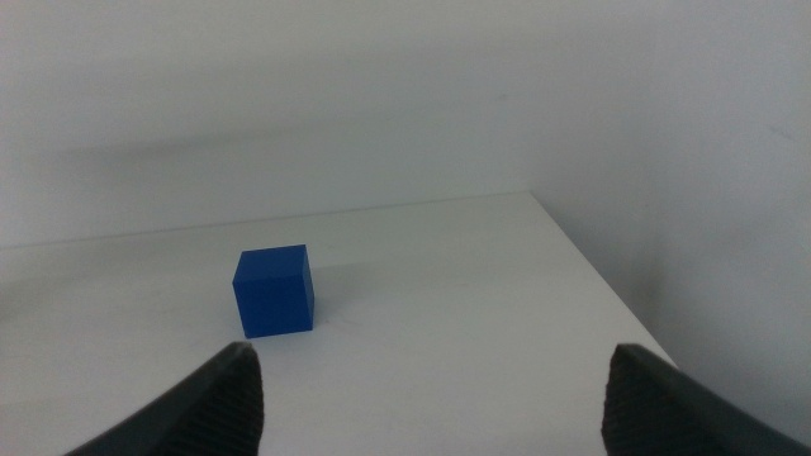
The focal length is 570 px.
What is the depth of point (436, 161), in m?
0.655
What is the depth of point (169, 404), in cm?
8.9
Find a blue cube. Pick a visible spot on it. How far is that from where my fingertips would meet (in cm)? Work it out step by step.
Where the fingertips would meet: at (432, 385), depth ≈ 11.9 cm
Blue cube: at (271, 278), depth ≈ 42.9 cm
Ahead = object depth − fingertip depth = 42.9 − 11.9 = 31.0 cm
Right of the fingertips ≈ -10.1 cm
Down from the fingertips ≈ 0.3 cm
Straight-line distance = √(ahead² + right² + down²) = √(31.0² + (-10.1)² + 0.3²) = 32.6 cm
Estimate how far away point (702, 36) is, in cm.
53.8
